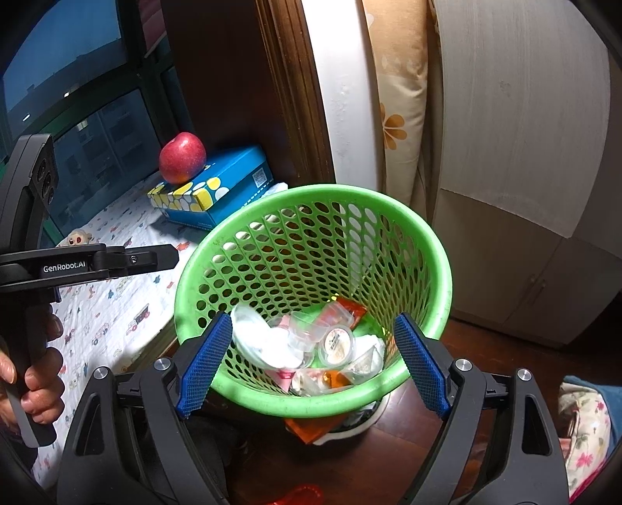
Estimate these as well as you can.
In this image, the depth of pixel (327, 262) is roughly 38 cm.
The range from the camera to the basket located at (311, 403) is 13 cm.
A string stretched from the basket located at (311, 403) to the dark wood floor located at (486, 349) would measure 84 cm.
The distance from the camera to pixel (373, 195) comes out to 27 cm.
Measured from the camera, the dark wood floor located at (486, 349) sits behind the orange wrapper located at (351, 307) by 22 cm.
Seen from the camera, of pixel (310, 243) and pixel (126, 189) the further one is pixel (126, 189).
In the depth comparison of pixel (116, 207) and pixel (121, 337), the closer one is pixel (121, 337).
